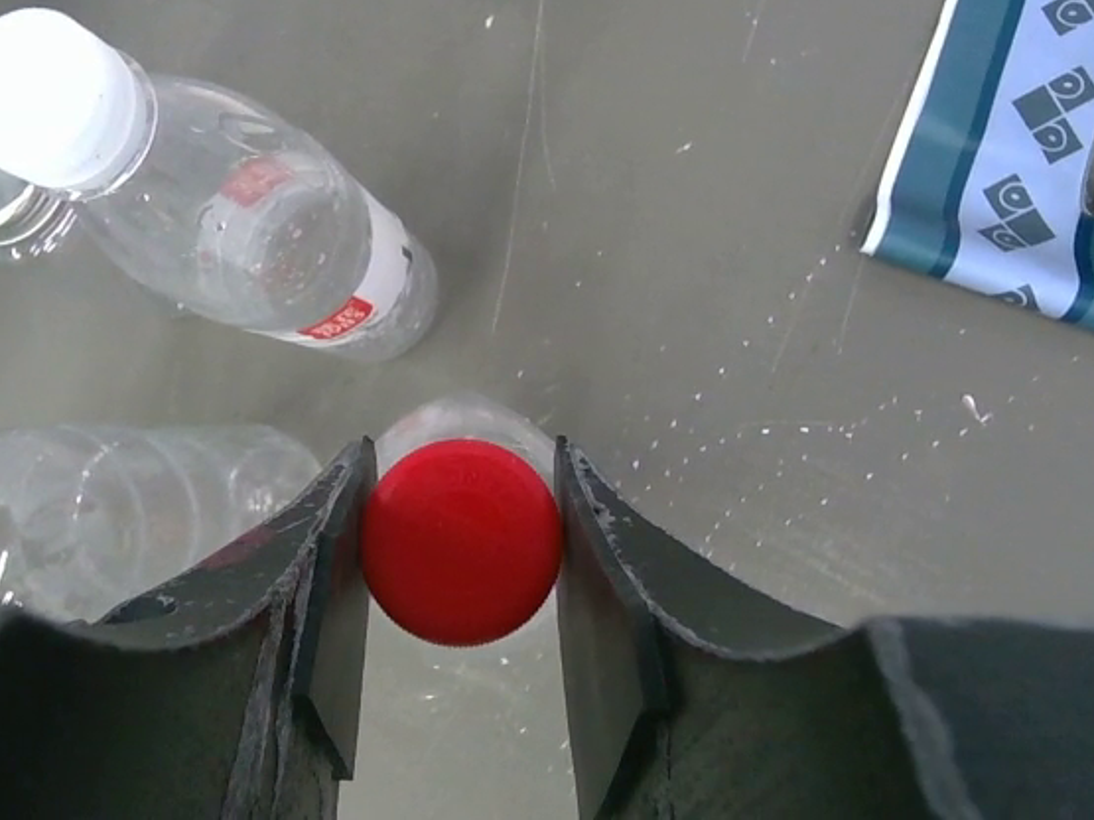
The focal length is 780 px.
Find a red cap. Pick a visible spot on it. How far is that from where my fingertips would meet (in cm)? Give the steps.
Where the fingertips would meet: at (469, 458), depth ≈ 14.9 cm
Red cap: at (460, 523), depth ≈ 12.0 cm
Forward = object depth - fingertip depth = 12.0 - 14.9 = -2.9 cm
Right of the fingertips ≈ -0.1 cm
Down from the fingertips ≈ 0.6 cm
Straight-line distance = √(forward² + right² + down²) = √((-2.9)² + (-0.1)² + 0.6²) = 3.0 cm
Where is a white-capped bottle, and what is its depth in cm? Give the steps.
Pixel: (215, 200)
Opposite edges: (144, 282), (245, 99)
Size in the image = √((245 - 144)² + (282 - 99)²) = 209 px
Actual size ≈ 5.4 cm
Depth = focal length · actual size / size in the image = 780 · 5.4 / 209 = 20.2 cm
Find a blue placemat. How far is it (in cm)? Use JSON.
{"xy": [976, 209], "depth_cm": 31.6}
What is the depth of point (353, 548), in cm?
10.4
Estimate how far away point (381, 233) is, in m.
0.268
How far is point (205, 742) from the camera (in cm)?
5.4
